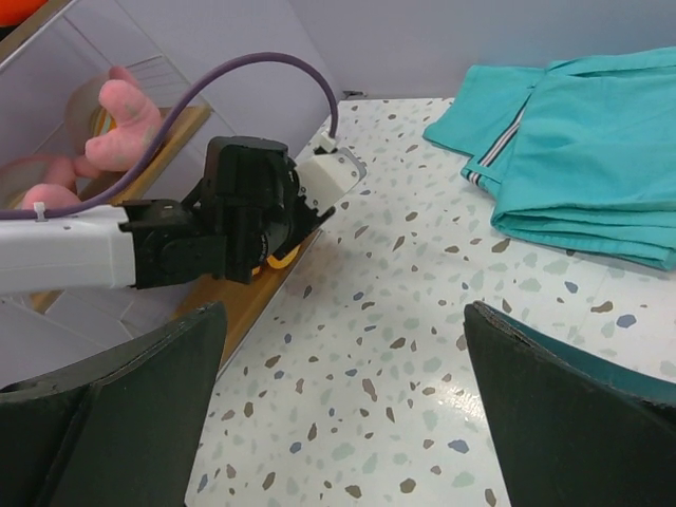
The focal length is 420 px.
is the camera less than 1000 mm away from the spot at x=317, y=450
yep
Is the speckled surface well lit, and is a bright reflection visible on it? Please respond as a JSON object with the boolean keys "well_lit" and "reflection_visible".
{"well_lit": true, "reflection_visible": true}
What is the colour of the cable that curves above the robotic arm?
Purple
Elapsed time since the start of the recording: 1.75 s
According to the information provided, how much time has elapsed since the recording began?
1.75 s
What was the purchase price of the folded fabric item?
The photo cannot show this.
